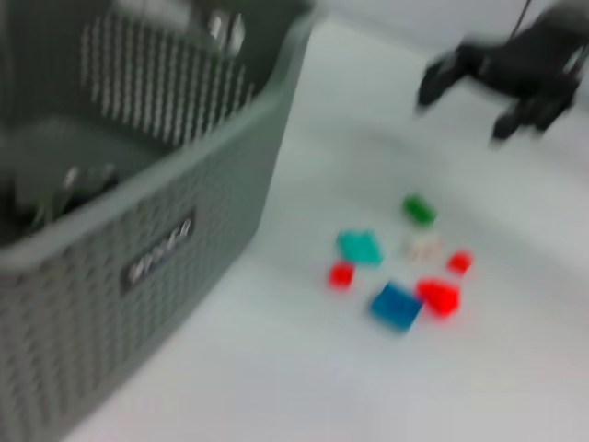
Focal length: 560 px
If air were blown at the grey perforated storage bin at <97, 287> from the photo's middle outward, which way would the grey perforated storage bin at <97, 287> be pushed, right or left?
left

Pulling the grey perforated storage bin at <97, 287> toward the side edge of the photo it's closest to: right or left?
left

Of the two upright gridlines in a rule-of-thirds overlay, which one, right or left, is closer to the green block at <418, 209>?
right

